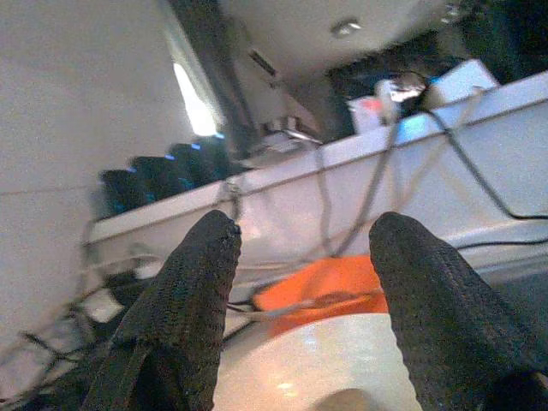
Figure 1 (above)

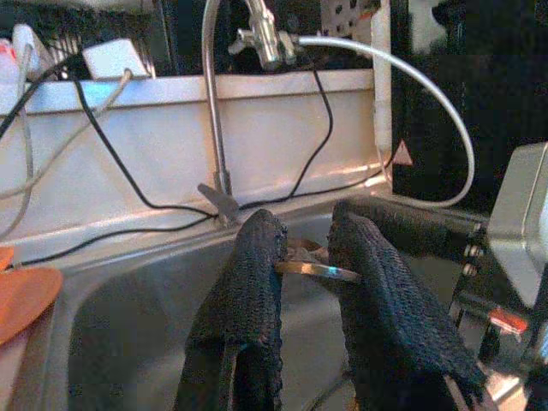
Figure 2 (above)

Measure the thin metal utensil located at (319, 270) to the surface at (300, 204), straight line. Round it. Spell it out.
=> fifty-eight centimetres
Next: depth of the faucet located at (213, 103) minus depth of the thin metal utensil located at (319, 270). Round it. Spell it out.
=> forty-four centimetres
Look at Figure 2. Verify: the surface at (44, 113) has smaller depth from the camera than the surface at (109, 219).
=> yes
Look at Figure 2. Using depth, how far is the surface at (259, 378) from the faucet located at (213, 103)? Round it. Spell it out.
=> fifty centimetres
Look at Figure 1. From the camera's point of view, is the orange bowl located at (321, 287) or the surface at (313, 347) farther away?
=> the orange bowl located at (321, 287)
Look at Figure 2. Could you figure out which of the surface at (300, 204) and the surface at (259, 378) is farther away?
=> the surface at (300, 204)
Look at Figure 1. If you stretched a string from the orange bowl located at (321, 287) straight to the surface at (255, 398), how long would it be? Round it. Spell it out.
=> twenty-seven centimetres
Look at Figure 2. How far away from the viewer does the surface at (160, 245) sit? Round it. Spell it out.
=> fifty-one centimetres
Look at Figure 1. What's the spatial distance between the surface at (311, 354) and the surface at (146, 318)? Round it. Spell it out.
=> twenty-six centimetres
